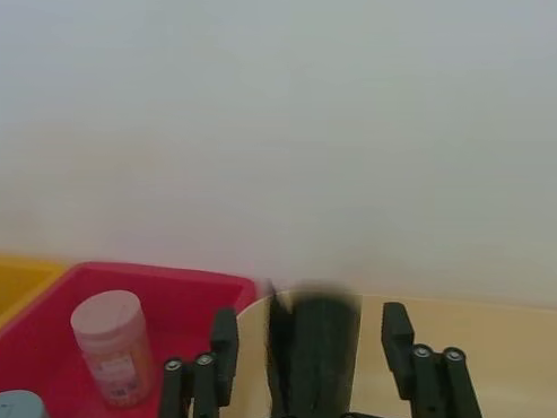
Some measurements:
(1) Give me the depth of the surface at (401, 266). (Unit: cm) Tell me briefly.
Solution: 35.2cm or so.
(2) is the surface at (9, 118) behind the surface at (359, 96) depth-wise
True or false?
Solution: True
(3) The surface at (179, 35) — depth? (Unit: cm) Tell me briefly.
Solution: The depth is 31.6cm.
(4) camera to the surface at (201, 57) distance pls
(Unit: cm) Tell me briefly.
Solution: About 31.9cm.
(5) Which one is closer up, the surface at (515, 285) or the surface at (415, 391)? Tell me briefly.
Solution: Should be the surface at (415, 391).
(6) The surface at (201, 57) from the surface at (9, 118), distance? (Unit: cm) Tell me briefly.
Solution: About 19.1cm, straight-line.
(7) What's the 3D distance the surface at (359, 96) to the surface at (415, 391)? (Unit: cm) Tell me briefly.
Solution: It comes to 21.2cm.
